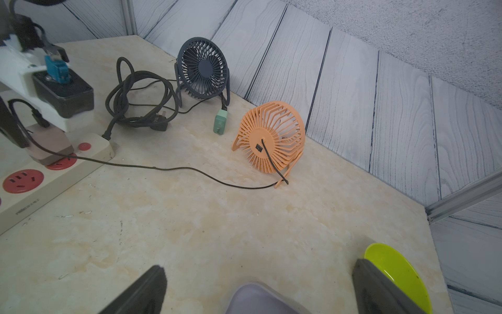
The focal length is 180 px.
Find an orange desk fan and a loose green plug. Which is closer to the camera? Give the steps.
Orange desk fan: at (271, 135), depth ≈ 33.2 cm
Loose green plug: at (221, 122), depth ≈ 41.4 cm
Comparison: 33.2 < 41.4
Answer: orange desk fan
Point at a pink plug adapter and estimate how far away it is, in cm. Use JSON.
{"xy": [49, 145], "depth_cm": 23.6}
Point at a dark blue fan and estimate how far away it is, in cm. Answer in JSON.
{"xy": [202, 66], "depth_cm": 43.5}
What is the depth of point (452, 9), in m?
0.324
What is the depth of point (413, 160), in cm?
47.7
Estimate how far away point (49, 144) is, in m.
0.236
